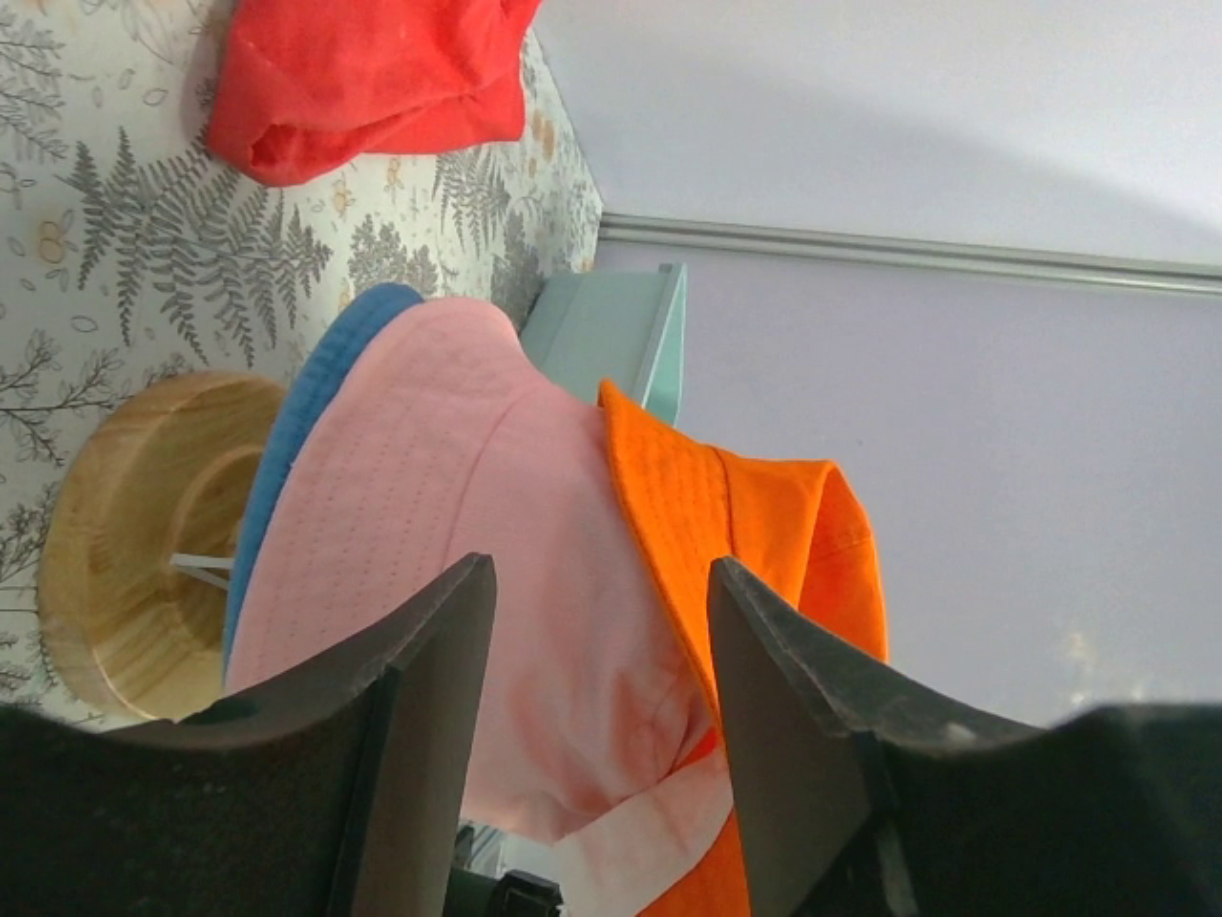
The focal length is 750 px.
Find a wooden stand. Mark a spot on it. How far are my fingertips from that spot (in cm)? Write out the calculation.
Where the fingertips would meet: at (597, 561), depth: about 14.9 cm
Wooden stand: at (159, 482), depth: about 27.7 cm
Forward = object depth - fingertip depth = 27.7 - 14.9 = 12.8 cm
Right of the fingertips: about -16.8 cm
Down from the fingertips: about -1.3 cm
Total distance = sqrt(forward^2 + right^2 + down^2) = sqrt(12.8^2 + (-16.8)^2 + (-1.3)^2) = 21.2 cm
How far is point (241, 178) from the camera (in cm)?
33.0
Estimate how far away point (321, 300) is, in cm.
40.3
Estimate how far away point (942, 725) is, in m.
0.067
